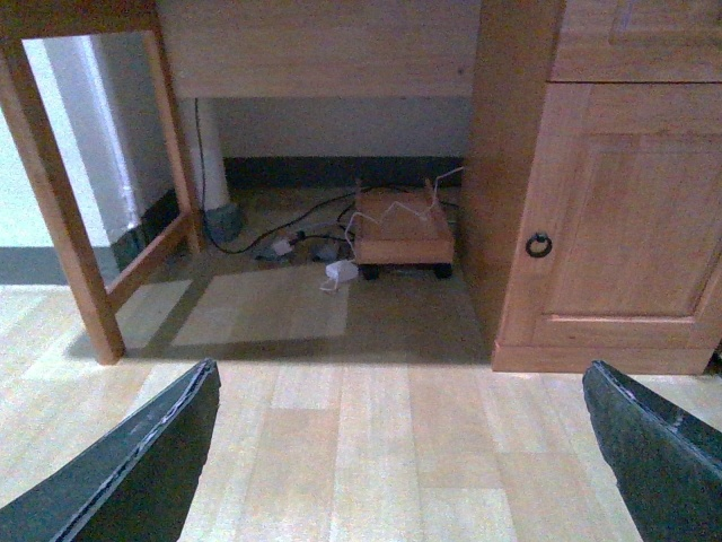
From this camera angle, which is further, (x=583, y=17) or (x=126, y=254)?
(x=126, y=254)

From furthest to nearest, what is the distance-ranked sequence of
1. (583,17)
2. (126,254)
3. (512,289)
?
(126,254), (512,289), (583,17)

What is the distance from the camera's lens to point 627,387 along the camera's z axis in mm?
87

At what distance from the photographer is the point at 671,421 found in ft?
0.253

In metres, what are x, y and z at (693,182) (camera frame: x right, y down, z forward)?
(0.511, -0.145, 0.684)

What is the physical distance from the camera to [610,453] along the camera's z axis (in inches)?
3.56

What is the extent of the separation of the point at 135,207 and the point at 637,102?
44.44 inches

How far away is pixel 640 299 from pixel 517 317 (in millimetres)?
216

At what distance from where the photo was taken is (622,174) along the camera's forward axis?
26.92 inches

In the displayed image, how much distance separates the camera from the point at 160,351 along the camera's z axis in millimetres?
935

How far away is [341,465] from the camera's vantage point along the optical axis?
708 mm

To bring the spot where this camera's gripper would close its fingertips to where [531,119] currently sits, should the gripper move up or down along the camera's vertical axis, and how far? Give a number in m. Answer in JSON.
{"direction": "up", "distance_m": 0.264}

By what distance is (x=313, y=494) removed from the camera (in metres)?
0.668

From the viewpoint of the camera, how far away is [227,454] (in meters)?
0.727

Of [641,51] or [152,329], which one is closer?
[641,51]

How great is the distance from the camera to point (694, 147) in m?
0.657

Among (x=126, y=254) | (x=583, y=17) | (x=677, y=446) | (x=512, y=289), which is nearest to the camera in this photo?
(x=677, y=446)

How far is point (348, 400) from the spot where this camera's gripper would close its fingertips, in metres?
0.752

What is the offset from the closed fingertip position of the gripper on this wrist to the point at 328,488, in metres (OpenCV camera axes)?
(-0.057, 0.297, 0.574)

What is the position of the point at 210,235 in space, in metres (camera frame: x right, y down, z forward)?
(-0.455, -0.123, 1.351)

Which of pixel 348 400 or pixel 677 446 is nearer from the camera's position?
pixel 677 446

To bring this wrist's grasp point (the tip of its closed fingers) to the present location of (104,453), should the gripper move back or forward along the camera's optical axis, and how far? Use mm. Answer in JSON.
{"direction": "back", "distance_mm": 30}

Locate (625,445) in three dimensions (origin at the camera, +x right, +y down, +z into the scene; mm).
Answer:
(51, 33, 86)

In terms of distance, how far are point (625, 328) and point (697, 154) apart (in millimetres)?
318

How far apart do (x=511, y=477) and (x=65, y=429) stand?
2.444 ft

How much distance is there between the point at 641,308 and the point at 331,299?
2.125 ft
